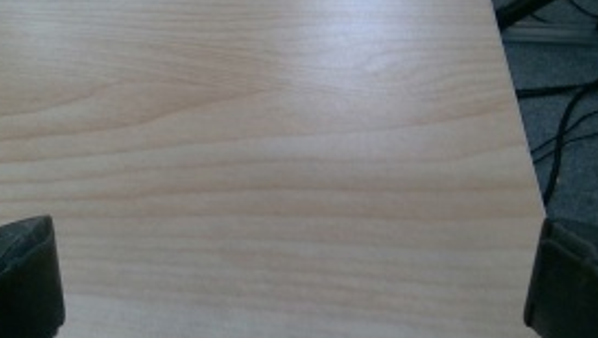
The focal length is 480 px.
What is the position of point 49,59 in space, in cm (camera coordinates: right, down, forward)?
(-9.9, -4.4, 18.3)

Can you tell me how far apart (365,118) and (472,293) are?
6.8 centimetres

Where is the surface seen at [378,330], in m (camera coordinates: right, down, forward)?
(0.020, 0.041, 0.119)

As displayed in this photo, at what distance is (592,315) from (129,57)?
17.0cm

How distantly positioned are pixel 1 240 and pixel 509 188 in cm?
13.7

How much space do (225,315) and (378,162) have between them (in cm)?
6.9

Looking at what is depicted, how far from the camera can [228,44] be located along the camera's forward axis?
19.2 cm

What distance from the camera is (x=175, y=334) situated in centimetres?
11.5

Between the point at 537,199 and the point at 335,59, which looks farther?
the point at 335,59

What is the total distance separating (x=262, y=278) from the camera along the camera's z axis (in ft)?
0.415

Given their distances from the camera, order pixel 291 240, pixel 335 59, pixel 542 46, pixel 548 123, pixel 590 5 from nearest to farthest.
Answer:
pixel 291 240 < pixel 335 59 < pixel 548 123 < pixel 542 46 < pixel 590 5

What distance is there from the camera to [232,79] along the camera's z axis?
0.585ft

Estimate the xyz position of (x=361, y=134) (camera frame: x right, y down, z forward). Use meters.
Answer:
(0.020, -0.011, 0.163)

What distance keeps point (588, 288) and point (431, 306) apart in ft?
0.170

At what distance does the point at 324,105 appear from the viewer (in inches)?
6.72

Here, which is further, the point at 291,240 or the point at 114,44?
the point at 114,44

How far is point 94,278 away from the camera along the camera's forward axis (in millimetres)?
124

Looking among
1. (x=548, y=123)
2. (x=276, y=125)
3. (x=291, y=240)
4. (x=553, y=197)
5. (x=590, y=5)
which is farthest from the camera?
(x=590, y=5)

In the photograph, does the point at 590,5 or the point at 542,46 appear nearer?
the point at 542,46

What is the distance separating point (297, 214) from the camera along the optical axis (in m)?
0.140

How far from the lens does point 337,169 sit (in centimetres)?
15.2

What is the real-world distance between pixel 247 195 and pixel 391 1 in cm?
12.0

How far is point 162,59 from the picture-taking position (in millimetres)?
185
